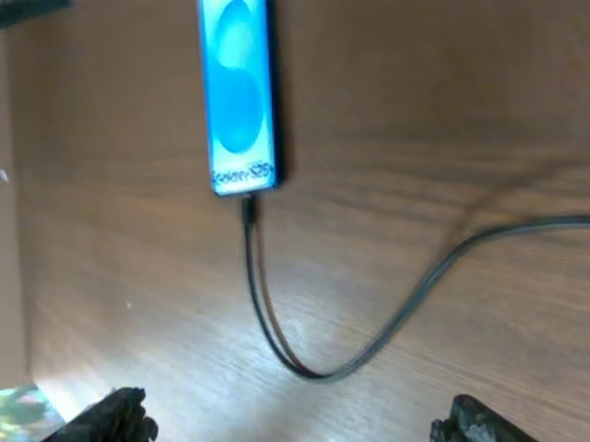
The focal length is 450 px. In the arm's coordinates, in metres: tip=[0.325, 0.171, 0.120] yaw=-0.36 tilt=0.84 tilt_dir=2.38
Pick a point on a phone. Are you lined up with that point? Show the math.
Phone: at (236, 35)
Going straight down, the gripper lands at: (533, 302)
Error right in the image ≈ -0.198 m
Error up in the image ≈ 0.150 m
Image right, in the arm's axes = (cos(yaw), sin(yaw)) = (cos(-0.36), sin(-0.36)) = (0.936, -0.352)
Image up, in the arm's axes = (-sin(yaw), cos(yaw)) = (0.352, 0.936)
Move = error right × image right + error up × image up = -0.198 × (0.936, -0.352) + 0.150 × (0.352, 0.936) = (-0.133, 0.210) m
New position = tip + move = (0.325, 0.171) + (-0.133, 0.210) = (0.192, 0.381) m
Distance to move = √((-0.133)² + 0.210²) = 0.249 m
Lined up (within 0.02 m)? 0.249 ≥ 0.02, so no
